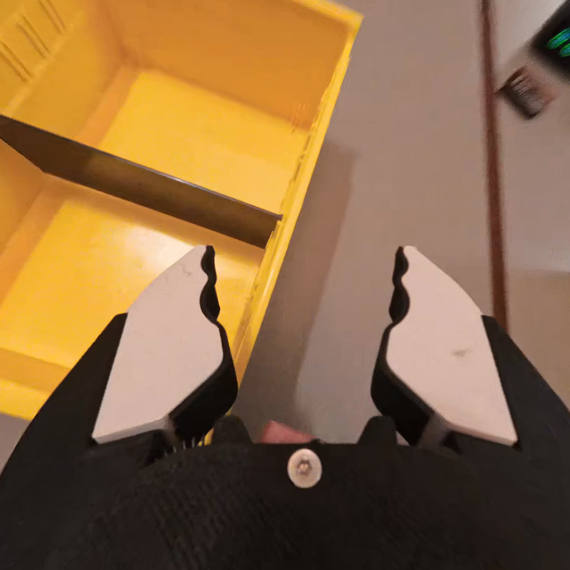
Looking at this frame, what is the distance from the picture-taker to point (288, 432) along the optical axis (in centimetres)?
22.9

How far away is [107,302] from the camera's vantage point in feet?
0.78

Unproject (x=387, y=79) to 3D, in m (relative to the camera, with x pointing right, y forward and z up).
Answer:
(0.113, 0.300, 0.227)

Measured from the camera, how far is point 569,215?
298 mm

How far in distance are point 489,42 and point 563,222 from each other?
0.24m

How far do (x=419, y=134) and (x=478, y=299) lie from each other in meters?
0.18

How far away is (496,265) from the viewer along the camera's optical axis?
0.914 feet

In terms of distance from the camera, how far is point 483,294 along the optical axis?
0.27m

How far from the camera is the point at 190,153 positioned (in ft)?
0.86

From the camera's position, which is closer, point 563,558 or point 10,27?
point 563,558

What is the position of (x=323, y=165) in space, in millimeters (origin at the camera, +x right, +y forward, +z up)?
(38, 275, 117)

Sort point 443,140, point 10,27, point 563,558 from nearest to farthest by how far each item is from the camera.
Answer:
point 563,558
point 10,27
point 443,140

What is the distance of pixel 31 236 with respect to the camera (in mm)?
240

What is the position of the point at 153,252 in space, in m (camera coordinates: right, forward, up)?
(-0.105, 0.243, 0.028)

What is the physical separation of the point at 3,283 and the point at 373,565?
0.29m

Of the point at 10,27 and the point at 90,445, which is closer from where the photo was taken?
the point at 90,445

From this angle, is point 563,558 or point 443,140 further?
point 443,140

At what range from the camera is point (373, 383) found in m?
0.08

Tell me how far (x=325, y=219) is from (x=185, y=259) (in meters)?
0.18

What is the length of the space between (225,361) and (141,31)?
0.984 ft

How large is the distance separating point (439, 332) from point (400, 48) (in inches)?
14.84

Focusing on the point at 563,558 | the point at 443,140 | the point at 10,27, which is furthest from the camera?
the point at 443,140

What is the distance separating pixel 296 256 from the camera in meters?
0.26
